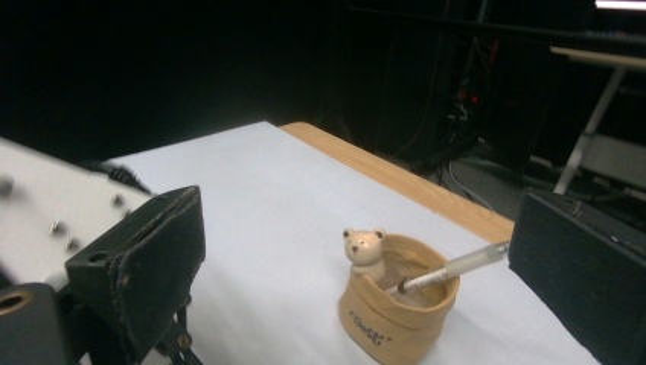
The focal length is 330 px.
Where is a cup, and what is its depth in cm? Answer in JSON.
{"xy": [396, 312], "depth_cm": 22.1}
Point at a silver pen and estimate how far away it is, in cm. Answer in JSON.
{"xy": [457, 268], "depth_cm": 23.0}
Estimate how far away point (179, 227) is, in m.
0.08
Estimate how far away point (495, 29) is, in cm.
97.0
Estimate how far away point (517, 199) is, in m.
1.63
